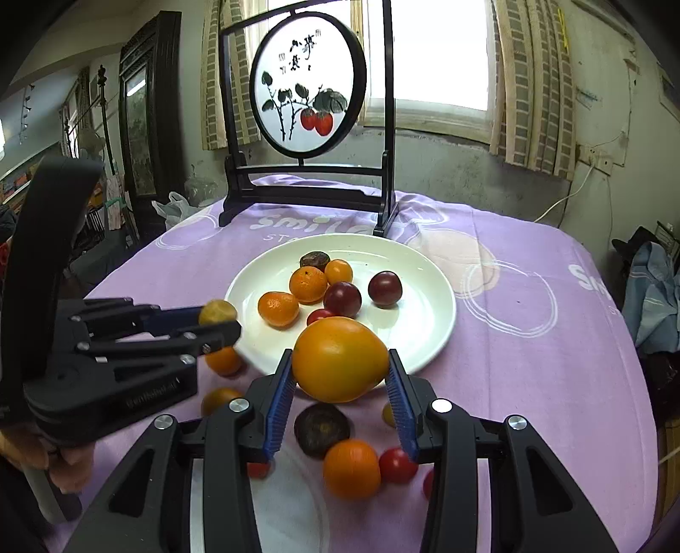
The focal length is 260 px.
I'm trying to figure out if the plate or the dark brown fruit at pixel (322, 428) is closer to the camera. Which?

the dark brown fruit

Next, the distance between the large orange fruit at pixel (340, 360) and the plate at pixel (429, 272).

24.8 centimeters

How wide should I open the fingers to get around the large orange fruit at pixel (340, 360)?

3.6 centimeters

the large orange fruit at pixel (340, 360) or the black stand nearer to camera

the large orange fruit

